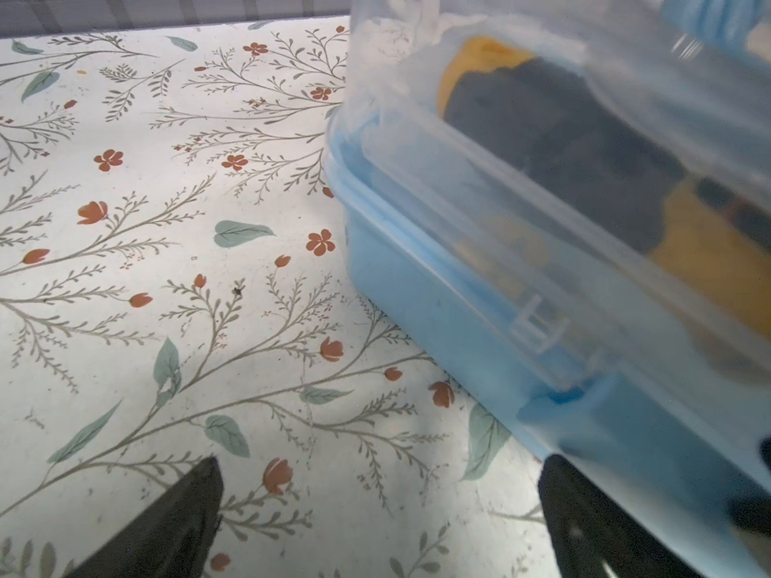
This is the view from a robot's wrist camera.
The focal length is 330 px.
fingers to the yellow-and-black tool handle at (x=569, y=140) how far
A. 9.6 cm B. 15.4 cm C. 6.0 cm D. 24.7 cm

A

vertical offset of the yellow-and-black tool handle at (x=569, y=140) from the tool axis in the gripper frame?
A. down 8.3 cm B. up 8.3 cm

B

